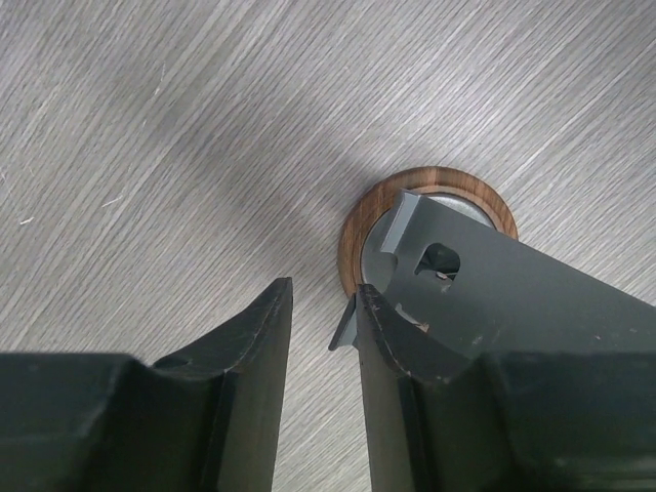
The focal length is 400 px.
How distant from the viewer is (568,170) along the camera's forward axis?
0.199 meters

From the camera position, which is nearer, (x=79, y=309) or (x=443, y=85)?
(x=443, y=85)

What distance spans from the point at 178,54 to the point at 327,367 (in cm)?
17.9

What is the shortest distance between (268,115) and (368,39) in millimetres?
57

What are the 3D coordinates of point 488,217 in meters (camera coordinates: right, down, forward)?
(0.078, -0.014, 0.196)

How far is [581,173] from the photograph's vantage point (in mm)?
199

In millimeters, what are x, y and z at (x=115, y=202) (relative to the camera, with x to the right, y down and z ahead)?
(-109, -22, 202)

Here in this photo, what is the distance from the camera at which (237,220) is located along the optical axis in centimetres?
20.6

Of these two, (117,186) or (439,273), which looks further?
(117,186)

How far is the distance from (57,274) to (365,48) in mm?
197

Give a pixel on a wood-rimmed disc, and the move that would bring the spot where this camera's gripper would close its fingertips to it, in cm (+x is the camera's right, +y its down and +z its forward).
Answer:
(426,179), offset (5.0, -5.0, 4.4)

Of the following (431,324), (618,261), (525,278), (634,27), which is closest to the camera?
(525,278)

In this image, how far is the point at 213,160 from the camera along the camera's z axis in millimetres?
197

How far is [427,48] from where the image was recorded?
182mm

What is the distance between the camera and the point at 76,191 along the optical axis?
20.0 centimetres

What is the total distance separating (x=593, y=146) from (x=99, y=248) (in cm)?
25.7

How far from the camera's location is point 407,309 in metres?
0.146

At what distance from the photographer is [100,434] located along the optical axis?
0.031m
